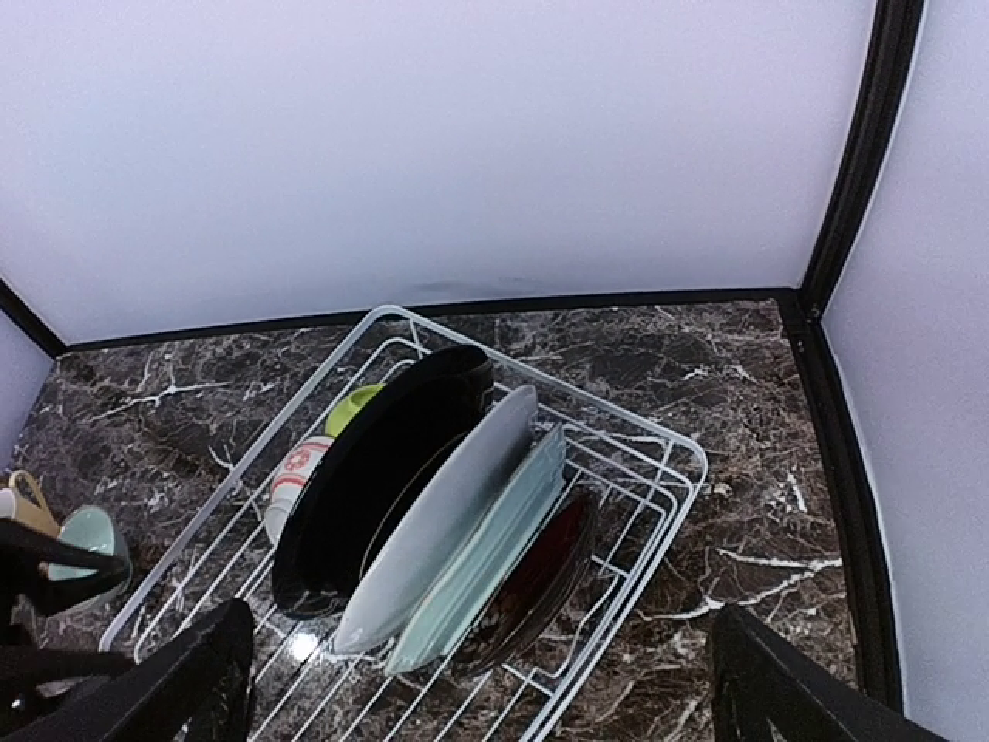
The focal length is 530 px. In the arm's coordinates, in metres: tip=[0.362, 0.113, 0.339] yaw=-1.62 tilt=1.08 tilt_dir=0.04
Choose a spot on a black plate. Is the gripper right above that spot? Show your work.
Black plate: pixel (438, 398)
Where the gripper would land: (554, 688)
Gap right in the picture ≈ -0.048 m
Gap up in the picture ≈ 0.151 m
Picture right, in the arm's axes = (cos(yaw), sin(yaw)) = (cos(-1.62), sin(-1.62)) = (-0.049, -0.999)
Picture up, in the arm's axes = (-sin(yaw), cos(yaw)) = (0.999, -0.049)
Move = gap right × picture right + gap up × picture up = -0.048 × (-0.049, -0.999) + 0.151 × (0.999, -0.049) = (0.153, 0.041) m
Target = tip + move = (0.362, 0.113) + (0.153, 0.041) = (0.515, 0.154) m
Distance to move = √(0.153² + 0.041²) = 0.158 m
Lined up (within 0.02 m)? 0.158 ≥ 0.02, so no
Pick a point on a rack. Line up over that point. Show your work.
Rack: pixel (643, 470)
Where the gripper would land: (554, 688)
Gap right in the picture ≈ 0.088 m
Gap up in the picture ≈ 0.182 m
Picture right, in the arm's axes = (cos(yaw), sin(yaw)) = (cos(-1.62), sin(-1.62)) = (-0.049, -0.999)
Picture up, in the arm's axes = (-sin(yaw), cos(yaw)) = (0.999, -0.049)
Move = gap right × picture right + gap up × picture up = 0.088 × (-0.049, -0.999) + 0.182 × (0.999, -0.049) = (0.178, -0.097) m
Target = tip + move = (0.362, 0.113) + (0.178, -0.097) = (0.540, 0.016) m
Distance to move = √(0.178² + (-0.097)²) = 0.203 m
Lined up to begin with (within 0.02 m)? 0.203 ≥ 0.02, so no
